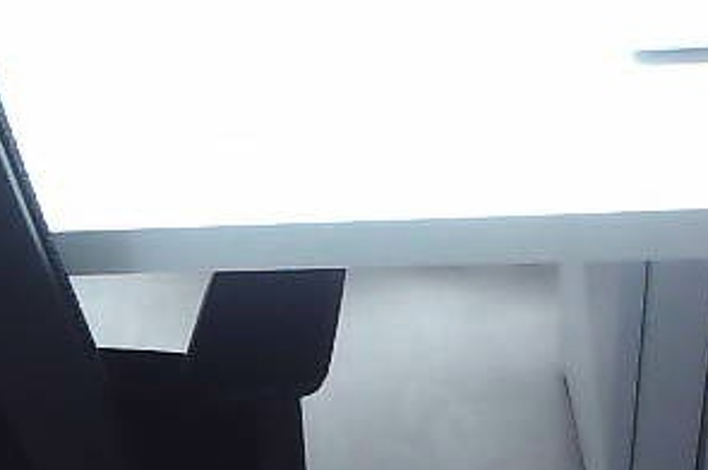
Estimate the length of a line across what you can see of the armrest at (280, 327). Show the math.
Real span ≈ 7.7 cm
Edges: (201, 315), (333, 336)
Span in the image = √((333 − 201)² + (336 − 315)²) = 134 px
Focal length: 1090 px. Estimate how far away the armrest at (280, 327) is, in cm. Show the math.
Distance from the camera = focal length × real span / span in the image = 1090 × 7.7 / 134 = 62.6 cm
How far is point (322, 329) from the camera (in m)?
0.62
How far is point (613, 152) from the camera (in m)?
0.50
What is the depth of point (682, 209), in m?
0.45
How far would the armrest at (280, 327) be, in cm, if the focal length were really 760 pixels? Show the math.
Distance from the camera = focal length × real span / span in the image = 760 × 7.7 / 134 = 43.7 cm
